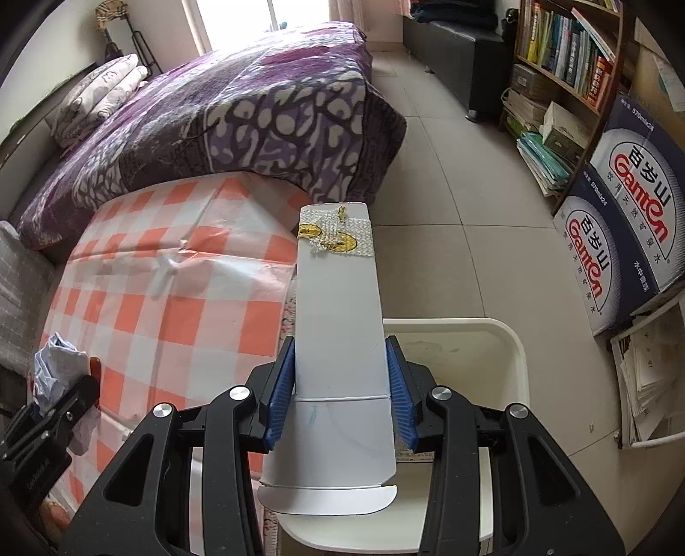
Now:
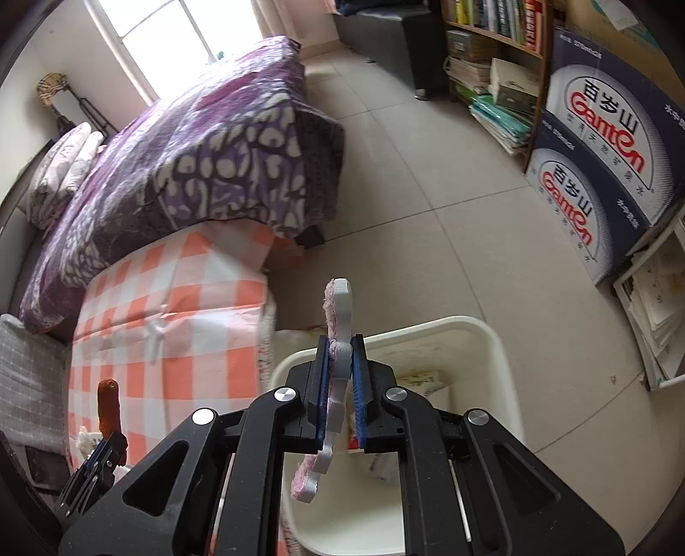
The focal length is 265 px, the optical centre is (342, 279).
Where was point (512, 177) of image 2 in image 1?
[540, 216]
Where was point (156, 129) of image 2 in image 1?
[211, 74]
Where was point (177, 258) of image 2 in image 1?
[209, 198]
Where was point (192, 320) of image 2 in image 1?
[212, 262]
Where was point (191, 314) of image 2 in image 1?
[213, 257]
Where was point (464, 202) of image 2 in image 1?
[492, 226]
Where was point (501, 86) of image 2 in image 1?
[553, 129]
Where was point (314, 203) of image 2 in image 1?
[359, 184]
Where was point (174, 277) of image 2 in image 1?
[201, 215]
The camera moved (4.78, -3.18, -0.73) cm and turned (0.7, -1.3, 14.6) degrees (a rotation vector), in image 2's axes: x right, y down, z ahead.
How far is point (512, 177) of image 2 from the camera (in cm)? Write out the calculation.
Match in image 1: (540, 216)
Lens distortion: too large to triangulate
Estimated depth ~ 60.3 cm
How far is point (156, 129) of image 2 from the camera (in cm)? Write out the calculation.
Match in image 1: (211, 74)
Lens distortion: too large to triangulate
Estimated depth ~ 54.7 cm
